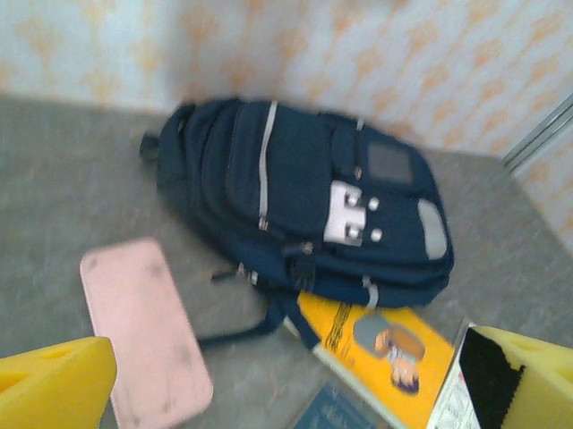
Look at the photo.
In photo terms, if a rope tied to the pink case at (164, 386) is pulled rightwards, does the pink case at (164, 386) move away from the centre or toward the centre?
toward the centre
If the camera pans left, will the yellow book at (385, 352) drift toward the middle of the frame?
no
A hand reaching in from which edge of the photo is less likely to knock the yellow book, left or right?
left
